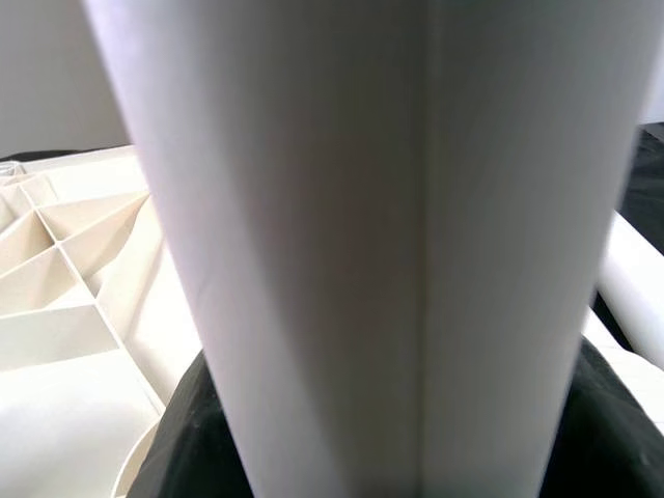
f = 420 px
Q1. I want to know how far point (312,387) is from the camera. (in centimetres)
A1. It's 5.4 cm away.

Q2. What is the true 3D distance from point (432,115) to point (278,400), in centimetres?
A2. It comes to 4.1 cm.

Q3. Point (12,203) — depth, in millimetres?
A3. Approximately 381 mm.

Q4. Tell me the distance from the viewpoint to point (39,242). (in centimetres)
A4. Around 32.7 cm.

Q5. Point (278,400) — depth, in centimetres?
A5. It's 5.7 cm away.

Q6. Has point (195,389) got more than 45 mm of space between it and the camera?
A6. Yes.

